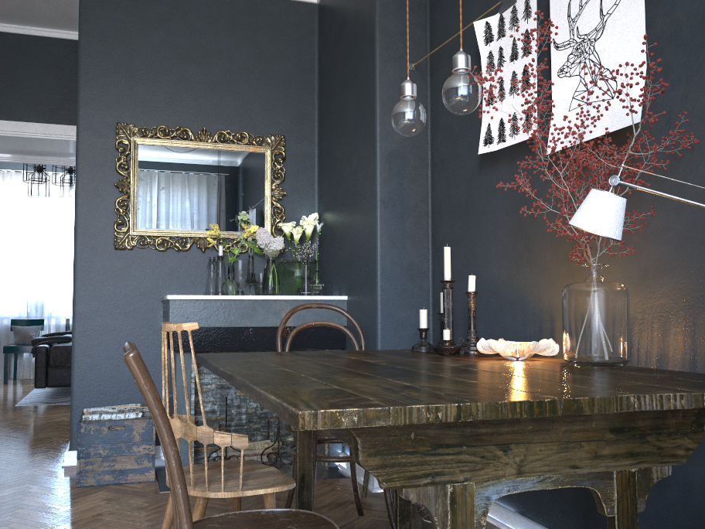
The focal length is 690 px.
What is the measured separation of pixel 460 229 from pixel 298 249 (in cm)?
149

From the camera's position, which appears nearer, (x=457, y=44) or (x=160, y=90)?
(x=457, y=44)

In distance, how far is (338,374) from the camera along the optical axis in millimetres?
1698

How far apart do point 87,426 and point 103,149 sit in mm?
1664

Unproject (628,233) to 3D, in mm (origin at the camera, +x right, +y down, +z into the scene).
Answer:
(870, -96, 2179)

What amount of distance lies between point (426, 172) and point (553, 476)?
235 centimetres

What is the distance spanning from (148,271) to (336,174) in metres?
1.29

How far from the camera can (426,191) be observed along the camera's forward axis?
3567 millimetres

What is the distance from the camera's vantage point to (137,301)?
13.5ft

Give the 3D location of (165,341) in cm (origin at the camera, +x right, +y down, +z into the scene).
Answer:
(-56, 23, 204)

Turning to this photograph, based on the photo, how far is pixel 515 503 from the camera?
9.03 feet

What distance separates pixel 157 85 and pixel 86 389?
74.6 inches

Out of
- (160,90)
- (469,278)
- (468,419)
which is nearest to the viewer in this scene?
(468,419)

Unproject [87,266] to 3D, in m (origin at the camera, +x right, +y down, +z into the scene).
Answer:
(-1.57, 0.01, 4.05)

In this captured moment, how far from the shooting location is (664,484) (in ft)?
6.60

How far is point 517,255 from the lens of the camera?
2.78 meters

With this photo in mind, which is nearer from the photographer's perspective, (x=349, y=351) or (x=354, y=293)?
(x=349, y=351)

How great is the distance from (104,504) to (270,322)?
1.23 metres

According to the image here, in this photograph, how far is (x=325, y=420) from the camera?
3.55ft

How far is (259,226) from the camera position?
4.37m

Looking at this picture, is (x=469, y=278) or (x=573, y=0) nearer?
(x=573, y=0)

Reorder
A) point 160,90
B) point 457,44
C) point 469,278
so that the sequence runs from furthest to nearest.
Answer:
point 160,90
point 457,44
point 469,278

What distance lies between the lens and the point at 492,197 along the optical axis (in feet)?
9.79
